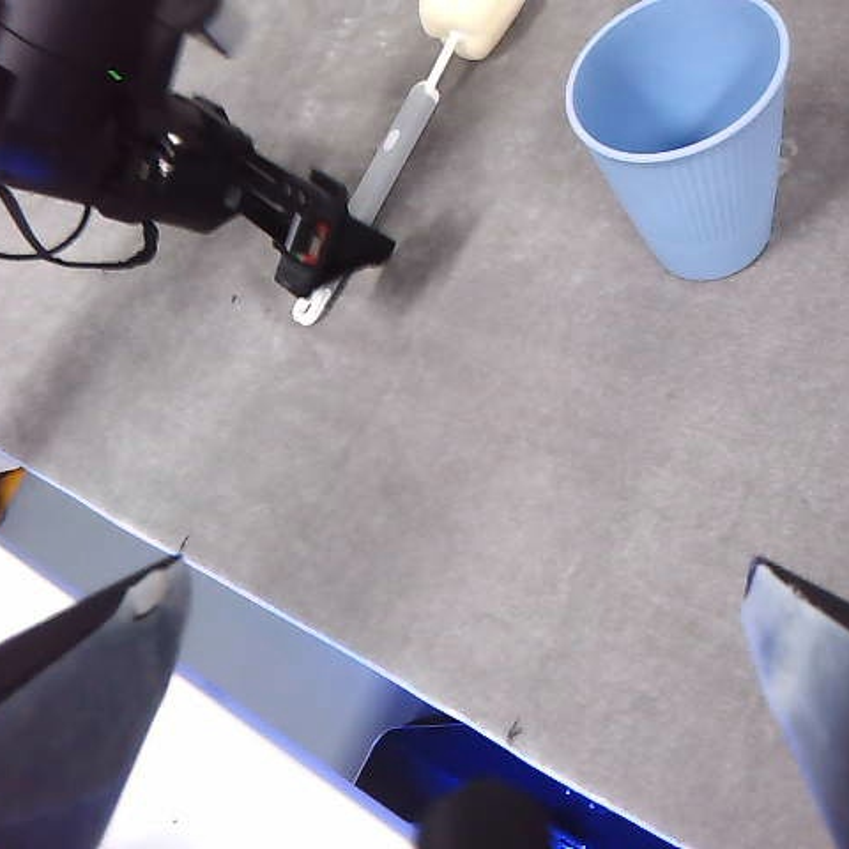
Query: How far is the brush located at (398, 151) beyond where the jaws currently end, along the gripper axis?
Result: 39.2 cm.
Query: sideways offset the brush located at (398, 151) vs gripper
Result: Left 4.3 cm.
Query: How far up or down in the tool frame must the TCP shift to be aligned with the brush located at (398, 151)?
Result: Up 5.1 cm.
